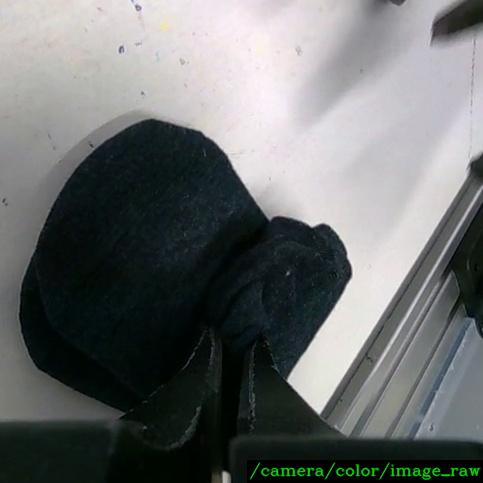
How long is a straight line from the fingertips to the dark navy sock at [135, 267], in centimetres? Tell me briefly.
The gap is 4.1 centimetres.
